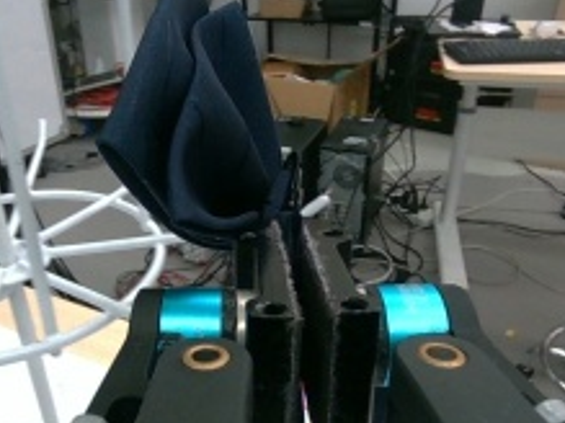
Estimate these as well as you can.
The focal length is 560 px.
What is the true 3D distance from the dark navy cloth at pixel (199, 119) to the surface at (181, 354)?
[A] 6cm
[B] 12cm
[C] 26cm
A

Could you check if the dark navy cloth at pixel (199, 119) is closer to the camera than 20cm?
[A] Yes
[B] No
A

Find the distance between the surface at (14, 24) and the camera.
[A] 203cm
[B] 404cm
A

How far does the surface at (181, 354) lie from the point of view of this shot?
[A] 7cm
[B] 4cm
A

